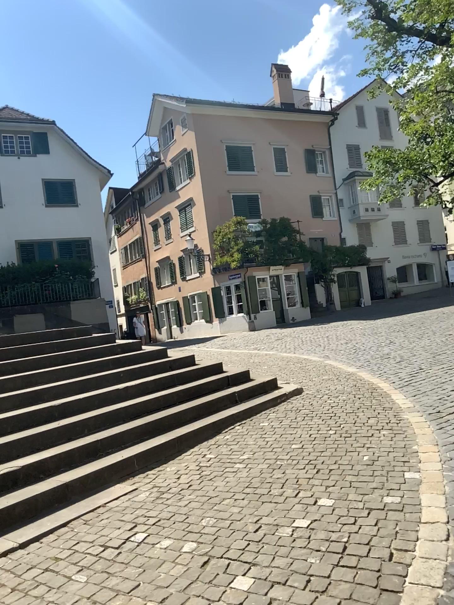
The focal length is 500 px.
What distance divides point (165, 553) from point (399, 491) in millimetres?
1533

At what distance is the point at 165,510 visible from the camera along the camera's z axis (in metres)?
3.39

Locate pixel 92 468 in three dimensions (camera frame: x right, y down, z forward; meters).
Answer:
(-1.15, 1.41, 4.26)

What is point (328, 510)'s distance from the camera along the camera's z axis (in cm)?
312

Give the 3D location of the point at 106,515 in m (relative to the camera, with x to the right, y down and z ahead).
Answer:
(-0.83, 1.47, 3.45)

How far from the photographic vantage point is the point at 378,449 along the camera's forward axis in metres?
4.14

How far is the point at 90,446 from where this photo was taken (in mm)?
4562

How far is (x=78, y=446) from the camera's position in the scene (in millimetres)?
4496

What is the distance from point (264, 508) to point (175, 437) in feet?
6.10

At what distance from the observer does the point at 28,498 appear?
3689 millimetres

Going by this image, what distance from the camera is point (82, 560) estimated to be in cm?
287

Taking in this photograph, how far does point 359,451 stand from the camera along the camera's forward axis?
4156 millimetres

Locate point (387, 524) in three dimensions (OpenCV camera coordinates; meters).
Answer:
(0.90, 1.27, 2.85)

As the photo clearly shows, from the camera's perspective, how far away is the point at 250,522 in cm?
307
